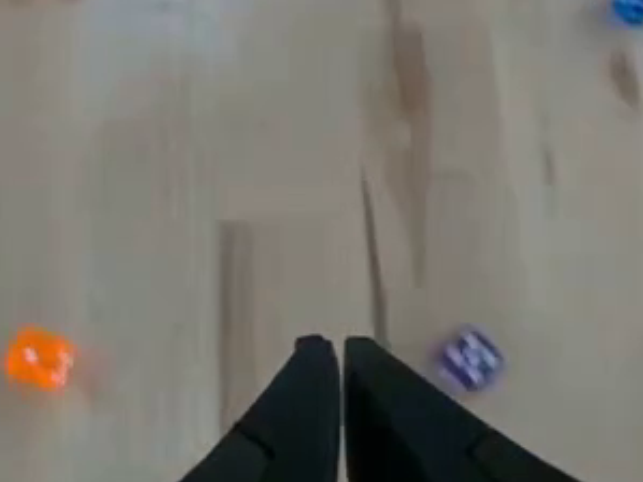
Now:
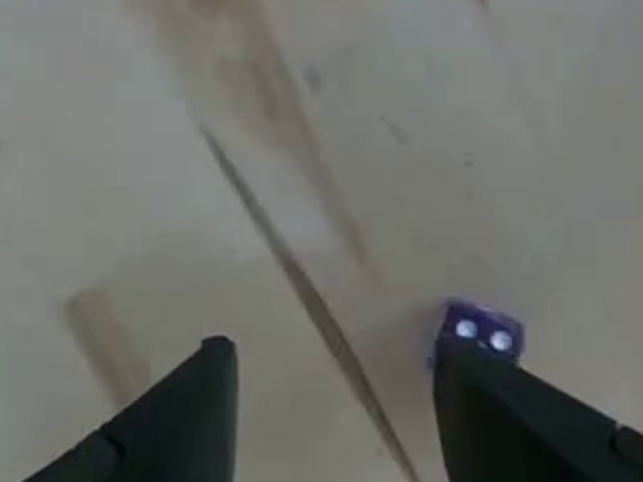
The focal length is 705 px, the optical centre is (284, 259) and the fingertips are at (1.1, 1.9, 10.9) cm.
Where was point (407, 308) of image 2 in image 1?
[435, 332]
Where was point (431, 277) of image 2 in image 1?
[457, 308]
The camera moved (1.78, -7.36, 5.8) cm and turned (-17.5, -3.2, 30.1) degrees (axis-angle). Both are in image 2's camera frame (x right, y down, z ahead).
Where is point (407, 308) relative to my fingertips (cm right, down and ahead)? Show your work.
In image 1: (435, 332)
Lens distortion: small
Without the rotation = (435, 332) rotated by (17.5, 3.2, -30.1) degrees = (441, 22)
Parallax in y = 22 - 308 = -286 px
Pixels from centre = 22 - 259 = -237 px
Depth = (focal length * move down - pixels from centre * move ahead) / parallax = (705 * (-7.36) - (-237) * 5.8) / (-286) = (-5188.8 - (-1374.6)) / (-286) = -3814.2 / (-286) = 13.3 cm
Right of the camera = (x - centre x) * depth / focal length = (407 - 284) * 13.3 / 705 = 2.3 cm
Down from the camera = (y - centre y) * depth / focal length = (308 - 259) * 13.3 / 705 = 0.9 cm
From the fingertips = (right, down, depth) - fingertips = (2.3, 0.9, 13.3) - (1.1, 1.9, 10.9) = (1.2, -1.0, 2.4) cm
Is that point where the fingertips would close? no
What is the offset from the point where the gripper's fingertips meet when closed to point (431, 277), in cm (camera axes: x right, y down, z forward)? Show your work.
In image 1: (457, 308)
Lens distortion: small
Without the rotation = (457, 308) rotated by (17.5, 3.2, -30.1) degrees = (450, -13)
Parallax in y = -13 - 277 = -290 px
Pixels from centre = -13 - 259 = -272 px
Depth = (focal length * move down - pixels from centre * move ahead) / parallax = (705 * (-7.36) - (-272) * 5.8) / (-290) = (-5188.8 - (-1577.6)) / (-290) = -3611.2 / (-290) = 12.5 cm
Right of the camera = (x - centre x) * depth / focal length = (431 - 284) * 12.5 / 705 = 2.6 cm
Down from the camera = (y - centre y) * depth / focal length = (277 - 259) * 12.5 / 705 = 0.3 cm
From the fingertips = (right, down, depth) - fingertips = (2.6, 0.3, 12.5) - (1.1, 1.9, 10.9) = (1.5, -1.6, 1.6) cm
Is that point where the fingertips would close? no
